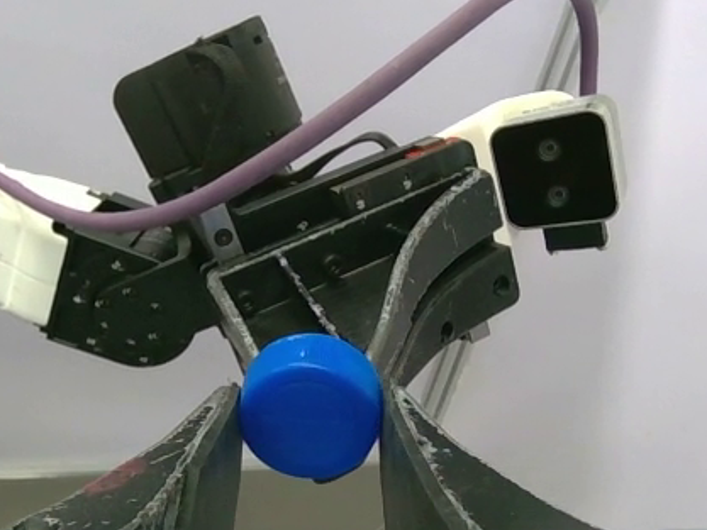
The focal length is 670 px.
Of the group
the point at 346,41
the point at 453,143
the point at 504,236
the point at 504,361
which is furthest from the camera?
the point at 504,361

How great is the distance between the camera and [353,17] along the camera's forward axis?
0.719 meters

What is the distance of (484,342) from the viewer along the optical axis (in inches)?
36.53

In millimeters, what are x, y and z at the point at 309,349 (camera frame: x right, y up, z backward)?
(-9, -17, -133)

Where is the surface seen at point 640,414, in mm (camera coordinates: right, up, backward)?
(299, -156, -692)

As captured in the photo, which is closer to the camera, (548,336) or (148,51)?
(148,51)

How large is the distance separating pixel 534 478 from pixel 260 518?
348mm

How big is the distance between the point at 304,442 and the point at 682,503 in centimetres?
63.0

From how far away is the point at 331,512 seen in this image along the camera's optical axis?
0.800m

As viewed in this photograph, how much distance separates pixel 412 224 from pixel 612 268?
1.940 feet

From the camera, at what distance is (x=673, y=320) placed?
67.0 cm

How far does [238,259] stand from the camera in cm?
21.2

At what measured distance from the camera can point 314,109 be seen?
2.444ft

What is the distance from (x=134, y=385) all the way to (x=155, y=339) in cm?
55.3

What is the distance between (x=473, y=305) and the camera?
0.228 meters

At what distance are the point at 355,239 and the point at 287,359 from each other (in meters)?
0.089

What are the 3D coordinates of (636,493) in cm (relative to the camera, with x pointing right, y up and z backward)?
(29.4, -23.8, -68.0)

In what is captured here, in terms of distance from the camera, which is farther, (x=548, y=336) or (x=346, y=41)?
(x=548, y=336)

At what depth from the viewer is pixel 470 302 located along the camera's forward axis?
0.227m

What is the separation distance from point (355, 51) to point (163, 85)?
1.659 feet

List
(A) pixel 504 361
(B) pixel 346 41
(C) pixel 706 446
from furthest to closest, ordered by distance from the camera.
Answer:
(A) pixel 504 361
(B) pixel 346 41
(C) pixel 706 446

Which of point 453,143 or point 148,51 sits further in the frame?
point 148,51

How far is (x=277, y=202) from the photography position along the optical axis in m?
0.221
